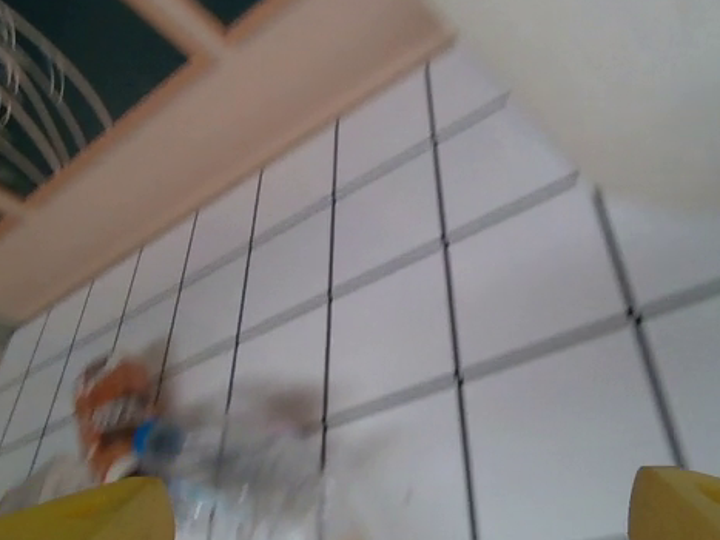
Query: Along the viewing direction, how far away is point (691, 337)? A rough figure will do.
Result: The depth is 27 cm.
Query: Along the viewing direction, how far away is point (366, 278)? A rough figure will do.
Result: The depth is 43 cm.
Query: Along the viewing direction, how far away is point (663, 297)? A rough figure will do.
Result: The depth is 29 cm.
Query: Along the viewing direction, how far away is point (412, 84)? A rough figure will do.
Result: The depth is 52 cm.
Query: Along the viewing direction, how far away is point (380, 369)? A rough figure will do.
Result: The depth is 38 cm.
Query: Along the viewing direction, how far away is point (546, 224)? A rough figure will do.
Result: The depth is 35 cm.
